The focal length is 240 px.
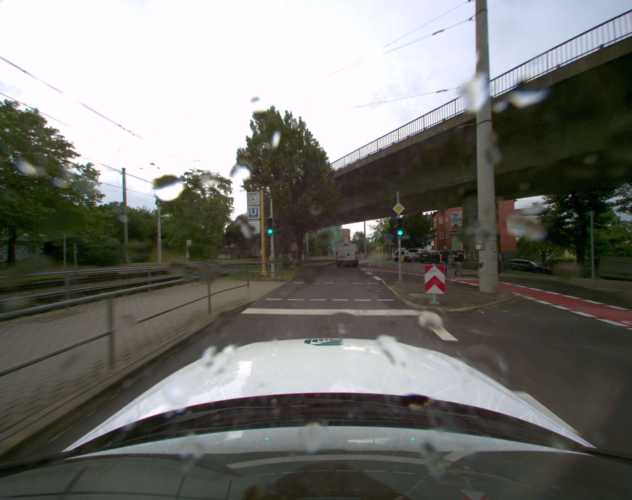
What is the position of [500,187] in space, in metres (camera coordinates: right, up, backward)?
(14.68, 4.91, -19.23)

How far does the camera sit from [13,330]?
4257 millimetres

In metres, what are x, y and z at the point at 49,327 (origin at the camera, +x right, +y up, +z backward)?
(-4.98, -1.44, -4.35)

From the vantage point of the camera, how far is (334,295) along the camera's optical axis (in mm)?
8031

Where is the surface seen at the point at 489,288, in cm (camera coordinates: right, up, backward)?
(608, -141, -849)

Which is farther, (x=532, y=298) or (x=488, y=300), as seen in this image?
(x=532, y=298)

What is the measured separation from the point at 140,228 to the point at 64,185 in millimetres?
18433

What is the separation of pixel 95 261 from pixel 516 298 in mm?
33489

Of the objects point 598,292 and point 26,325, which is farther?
point 598,292

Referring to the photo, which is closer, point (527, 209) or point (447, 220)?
point (447, 220)

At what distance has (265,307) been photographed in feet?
21.5

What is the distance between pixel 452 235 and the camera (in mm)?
37539

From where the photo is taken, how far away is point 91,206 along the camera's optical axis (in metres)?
25.7

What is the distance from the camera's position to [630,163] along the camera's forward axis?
14.3 metres

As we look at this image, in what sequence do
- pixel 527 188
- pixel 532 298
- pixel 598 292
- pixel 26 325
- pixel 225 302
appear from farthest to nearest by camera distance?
pixel 527 188 → pixel 598 292 → pixel 532 298 → pixel 225 302 → pixel 26 325

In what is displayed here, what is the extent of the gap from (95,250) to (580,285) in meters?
37.2

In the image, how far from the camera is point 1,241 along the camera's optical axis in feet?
95.0

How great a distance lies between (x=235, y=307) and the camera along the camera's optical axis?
5929 mm

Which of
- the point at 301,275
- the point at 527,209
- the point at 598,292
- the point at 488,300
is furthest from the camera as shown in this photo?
the point at 527,209

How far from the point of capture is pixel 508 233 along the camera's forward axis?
35.2 meters

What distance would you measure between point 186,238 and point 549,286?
1755 inches

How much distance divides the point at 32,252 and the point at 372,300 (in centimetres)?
4696

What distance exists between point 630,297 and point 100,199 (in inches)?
1648
